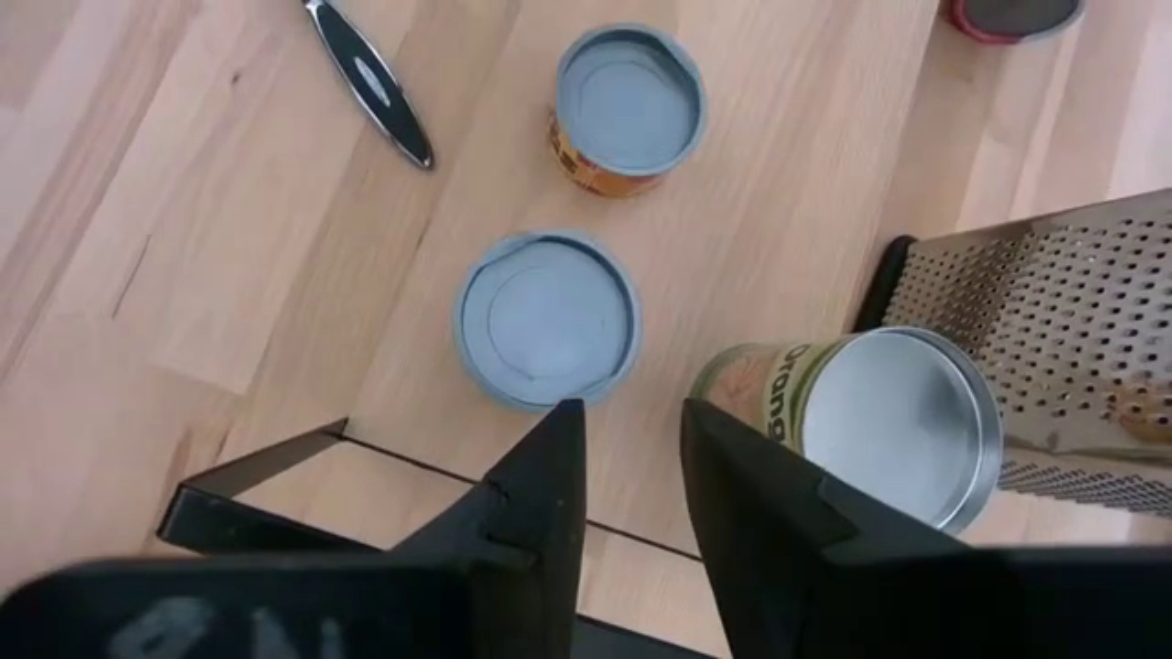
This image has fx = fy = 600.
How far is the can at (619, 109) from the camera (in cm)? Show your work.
Actual size ≈ 6.2 cm
Endpoints: (557, 100), (703, 122)
Apparent size = √((703 - 557)² + (122 - 100)²) = 148 px
Distance from the camera = focal length · actual size / apparent size = 600 · 6.2 / 148 = 25.1 cm
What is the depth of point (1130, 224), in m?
0.22
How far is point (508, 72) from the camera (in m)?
0.27
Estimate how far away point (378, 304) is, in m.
0.29
